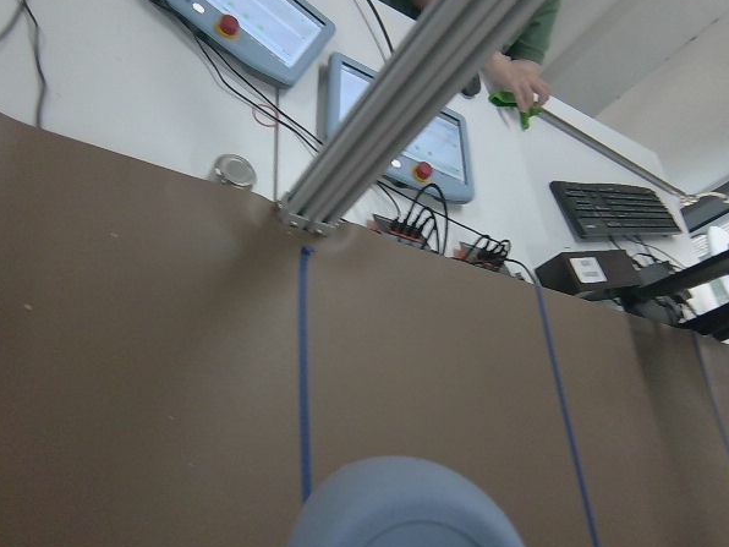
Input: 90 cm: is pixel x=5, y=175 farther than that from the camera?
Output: No
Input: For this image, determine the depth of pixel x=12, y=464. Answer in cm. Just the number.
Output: 43.2
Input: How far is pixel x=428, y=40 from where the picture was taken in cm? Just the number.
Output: 46.8
